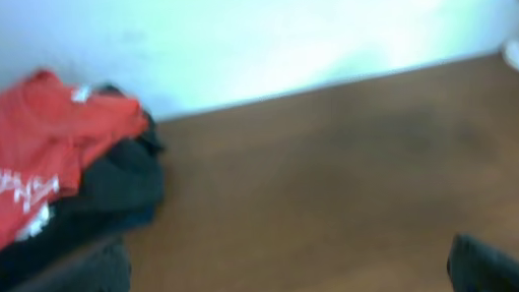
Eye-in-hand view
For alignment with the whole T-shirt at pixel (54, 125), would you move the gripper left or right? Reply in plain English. Hmm, left.
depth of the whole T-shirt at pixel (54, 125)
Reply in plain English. Maybe 0.408 m.
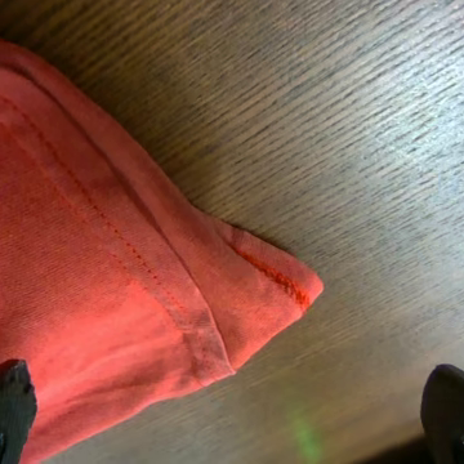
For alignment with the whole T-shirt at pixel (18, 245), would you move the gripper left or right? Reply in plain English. Hmm, left.
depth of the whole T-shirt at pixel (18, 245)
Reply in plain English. Maybe 0.121 m.
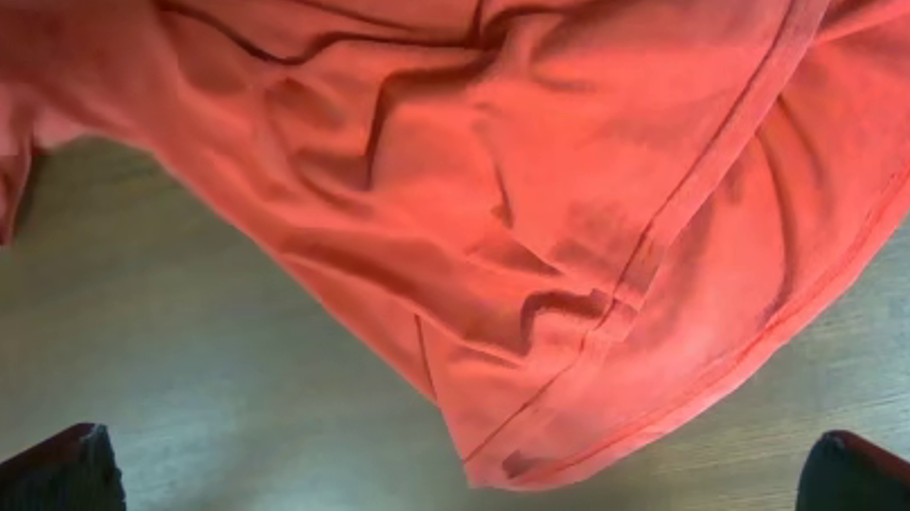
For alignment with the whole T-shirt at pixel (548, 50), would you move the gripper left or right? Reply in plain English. Hmm, right.
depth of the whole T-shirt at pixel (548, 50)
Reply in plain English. Maybe 0.351 m.
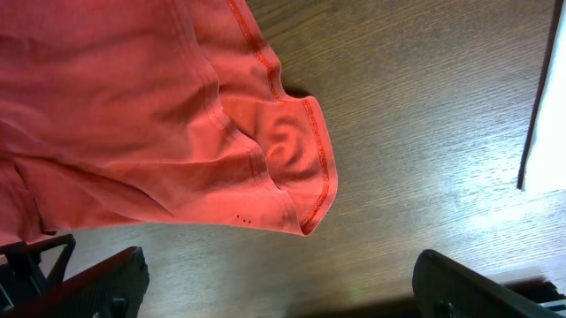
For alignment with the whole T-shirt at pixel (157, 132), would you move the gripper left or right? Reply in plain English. Hmm, left.
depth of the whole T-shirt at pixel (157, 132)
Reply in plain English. Maybe 0.284 m.
